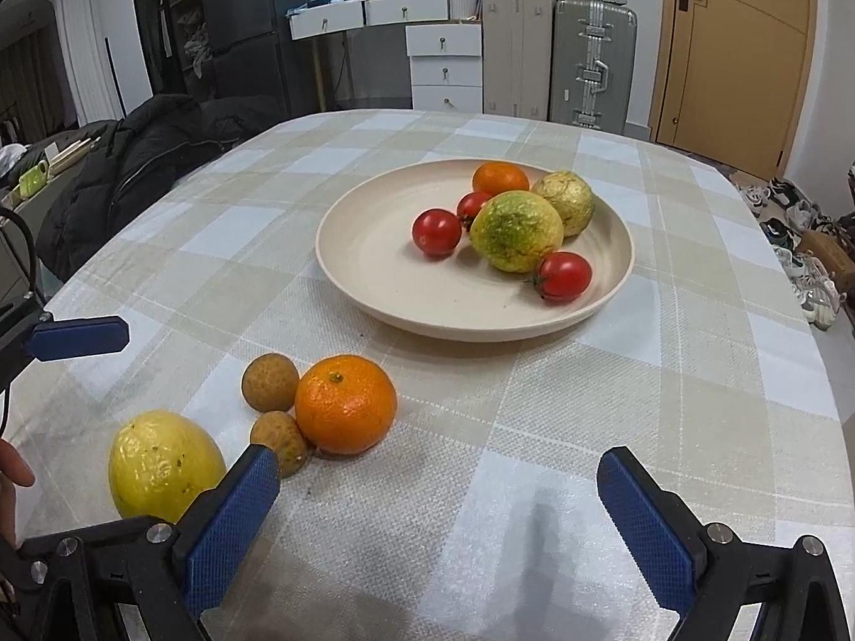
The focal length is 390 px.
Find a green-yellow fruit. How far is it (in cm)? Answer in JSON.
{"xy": [516, 228], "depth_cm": 19.3}
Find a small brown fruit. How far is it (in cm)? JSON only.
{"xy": [275, 430], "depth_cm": 13.7}
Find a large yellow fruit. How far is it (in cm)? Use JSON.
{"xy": [163, 458], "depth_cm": 10.2}
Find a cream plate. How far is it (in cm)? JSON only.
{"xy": [457, 297], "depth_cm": 21.2}
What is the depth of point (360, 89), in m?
2.408
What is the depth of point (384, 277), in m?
0.226
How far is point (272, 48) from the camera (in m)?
1.763
